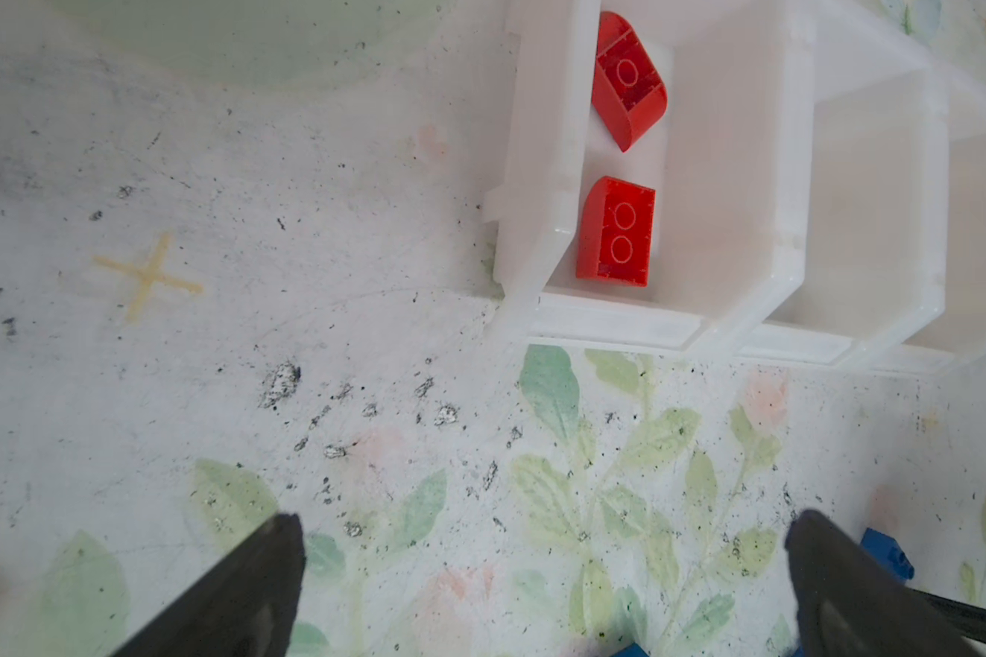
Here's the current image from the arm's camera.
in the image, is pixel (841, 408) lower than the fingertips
no

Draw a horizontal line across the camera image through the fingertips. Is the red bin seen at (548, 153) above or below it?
above

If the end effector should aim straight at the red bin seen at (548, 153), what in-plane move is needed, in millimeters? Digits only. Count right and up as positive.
(-1, +39)

